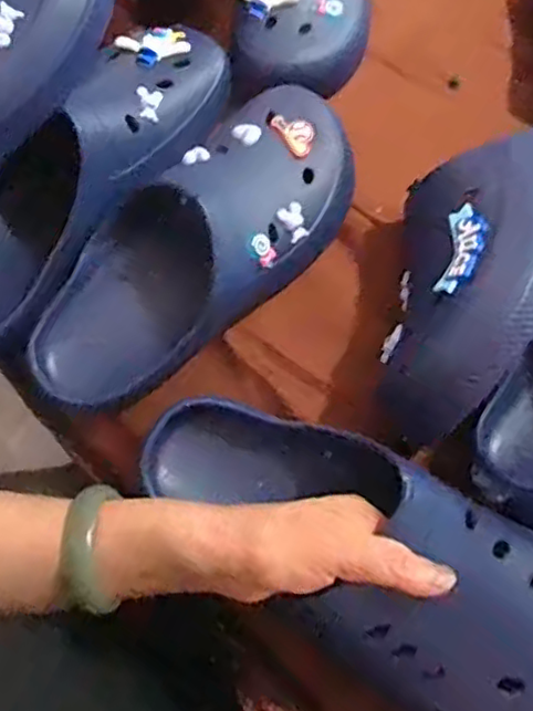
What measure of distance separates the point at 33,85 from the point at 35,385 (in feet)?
0.645

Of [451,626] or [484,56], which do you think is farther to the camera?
[484,56]

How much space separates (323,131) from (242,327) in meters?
0.155

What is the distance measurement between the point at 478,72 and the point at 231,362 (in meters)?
0.327

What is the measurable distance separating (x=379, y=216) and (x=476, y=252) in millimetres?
123

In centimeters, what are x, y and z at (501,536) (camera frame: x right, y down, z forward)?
(12.5, 9.5, 40.8)

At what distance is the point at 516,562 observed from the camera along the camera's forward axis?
40.6 cm

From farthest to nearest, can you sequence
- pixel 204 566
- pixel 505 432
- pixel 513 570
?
pixel 505 432
pixel 513 570
pixel 204 566

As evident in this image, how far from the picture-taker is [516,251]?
0.412m

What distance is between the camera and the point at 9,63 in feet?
1.229

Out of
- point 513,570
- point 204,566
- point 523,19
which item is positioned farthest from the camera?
point 523,19

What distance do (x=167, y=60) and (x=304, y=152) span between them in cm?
13.1

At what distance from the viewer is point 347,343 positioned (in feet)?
1.638

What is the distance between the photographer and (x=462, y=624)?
394 mm

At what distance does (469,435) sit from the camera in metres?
0.458

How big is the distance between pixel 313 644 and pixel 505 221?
281 millimetres

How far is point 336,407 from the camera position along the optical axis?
1.606 ft

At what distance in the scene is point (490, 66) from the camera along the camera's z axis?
1.881 feet

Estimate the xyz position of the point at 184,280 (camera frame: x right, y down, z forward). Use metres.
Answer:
(-0.058, -0.053, 0.474)

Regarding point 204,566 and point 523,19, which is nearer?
point 204,566

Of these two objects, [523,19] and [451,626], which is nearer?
[451,626]

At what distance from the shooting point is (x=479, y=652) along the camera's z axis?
1.294ft

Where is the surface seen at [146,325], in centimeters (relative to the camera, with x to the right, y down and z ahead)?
(-8.4, -2.2, 47.5)
